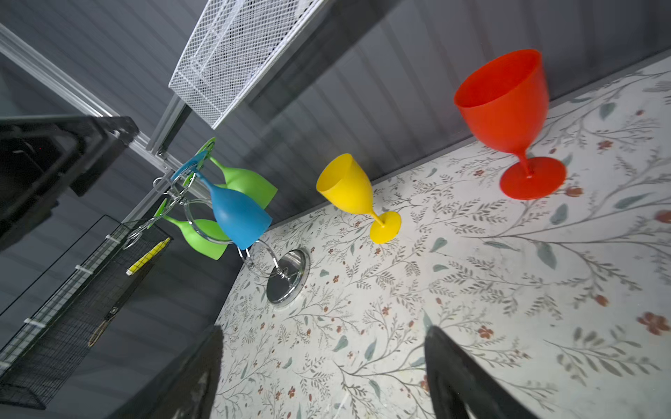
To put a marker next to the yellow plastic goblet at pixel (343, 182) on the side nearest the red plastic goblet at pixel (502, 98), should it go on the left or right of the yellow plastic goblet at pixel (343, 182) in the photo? right
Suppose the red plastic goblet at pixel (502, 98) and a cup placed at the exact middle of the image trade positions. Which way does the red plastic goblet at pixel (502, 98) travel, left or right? left
